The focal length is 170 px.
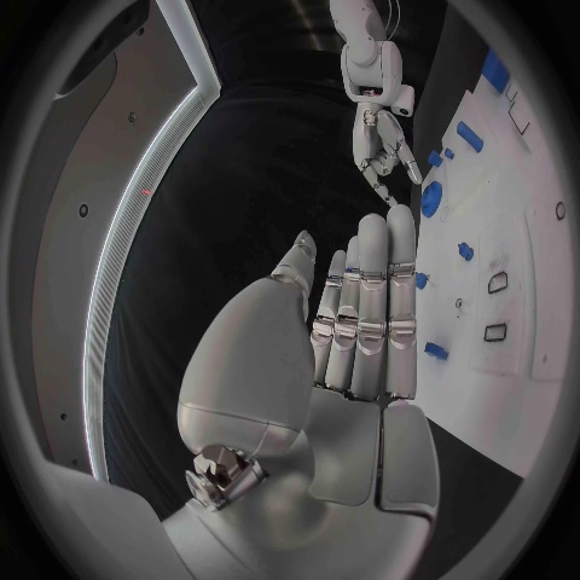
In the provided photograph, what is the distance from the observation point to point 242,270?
63.8 cm

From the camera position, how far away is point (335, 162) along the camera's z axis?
26.93 inches

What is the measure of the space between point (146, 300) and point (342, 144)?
3.980 ft

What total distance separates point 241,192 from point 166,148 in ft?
2.761

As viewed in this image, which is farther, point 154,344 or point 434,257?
point 154,344

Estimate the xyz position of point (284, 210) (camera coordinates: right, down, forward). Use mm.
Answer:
(-34, -273, 666)

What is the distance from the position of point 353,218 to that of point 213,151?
2.929ft

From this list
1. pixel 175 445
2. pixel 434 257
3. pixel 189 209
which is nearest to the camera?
pixel 434 257

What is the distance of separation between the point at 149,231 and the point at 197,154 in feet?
1.673

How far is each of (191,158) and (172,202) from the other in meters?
0.290

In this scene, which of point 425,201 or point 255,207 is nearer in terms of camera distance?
point 425,201

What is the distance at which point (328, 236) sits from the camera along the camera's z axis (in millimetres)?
625

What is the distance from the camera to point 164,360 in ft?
1.949

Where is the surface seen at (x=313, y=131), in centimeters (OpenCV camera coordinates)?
(11.5, -70.6, 74.1)

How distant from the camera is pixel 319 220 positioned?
64.1cm

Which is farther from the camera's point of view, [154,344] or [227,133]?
[227,133]

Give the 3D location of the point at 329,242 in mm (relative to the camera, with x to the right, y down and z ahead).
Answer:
(142, -153, 621)

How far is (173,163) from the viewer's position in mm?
881

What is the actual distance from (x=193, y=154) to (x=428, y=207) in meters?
1.273

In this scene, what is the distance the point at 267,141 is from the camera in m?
0.764

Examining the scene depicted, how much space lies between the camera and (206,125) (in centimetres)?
91.9

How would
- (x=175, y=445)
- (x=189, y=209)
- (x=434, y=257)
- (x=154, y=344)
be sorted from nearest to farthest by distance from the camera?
(x=434, y=257) < (x=175, y=445) < (x=154, y=344) < (x=189, y=209)

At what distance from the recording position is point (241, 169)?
2.449 feet
